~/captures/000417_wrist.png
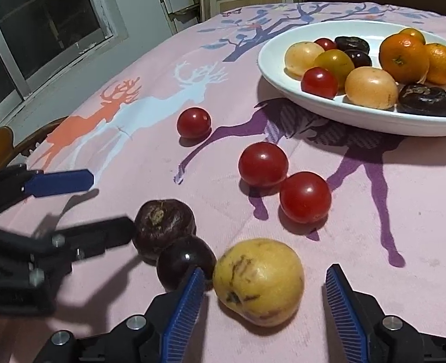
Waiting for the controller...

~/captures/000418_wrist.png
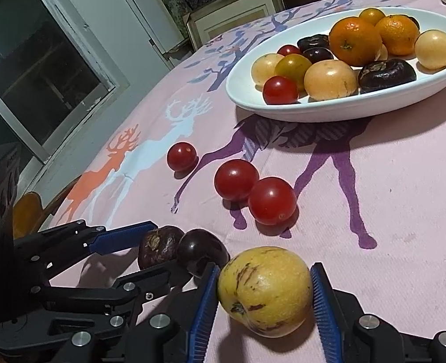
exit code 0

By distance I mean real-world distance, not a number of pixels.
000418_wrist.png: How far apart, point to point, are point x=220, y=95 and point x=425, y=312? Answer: about 33.7 cm
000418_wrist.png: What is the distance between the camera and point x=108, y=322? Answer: about 10.7 cm
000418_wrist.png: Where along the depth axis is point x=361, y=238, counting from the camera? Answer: about 12.7 cm
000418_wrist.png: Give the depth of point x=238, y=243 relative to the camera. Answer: about 17.2 cm
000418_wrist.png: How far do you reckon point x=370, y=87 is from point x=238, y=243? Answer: about 14.7 cm
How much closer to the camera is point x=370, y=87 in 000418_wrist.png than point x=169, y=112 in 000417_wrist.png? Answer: 12.4 cm
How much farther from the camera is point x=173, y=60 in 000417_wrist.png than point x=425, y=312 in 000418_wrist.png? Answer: 32.8 cm
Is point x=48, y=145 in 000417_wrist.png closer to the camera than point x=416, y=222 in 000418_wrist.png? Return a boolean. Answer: false
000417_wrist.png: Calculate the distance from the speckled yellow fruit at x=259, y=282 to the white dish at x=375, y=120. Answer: about 12.4 cm
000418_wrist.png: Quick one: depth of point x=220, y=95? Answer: about 35.8 cm
